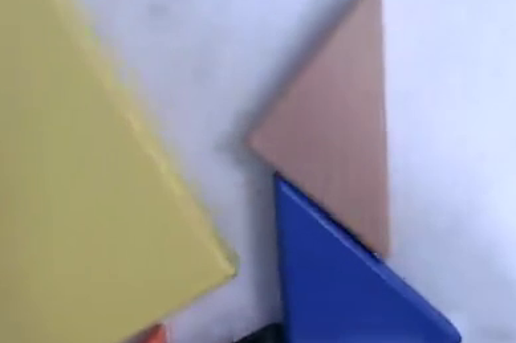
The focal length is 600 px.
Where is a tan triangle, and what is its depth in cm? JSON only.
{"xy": [337, 126], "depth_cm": 9.9}
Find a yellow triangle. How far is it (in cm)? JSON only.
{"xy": [60, 219], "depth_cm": 10.1}
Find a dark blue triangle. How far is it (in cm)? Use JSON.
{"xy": [344, 325], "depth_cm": 10.7}
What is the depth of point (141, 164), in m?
0.099
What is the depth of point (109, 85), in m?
0.095
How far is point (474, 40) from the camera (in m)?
0.098
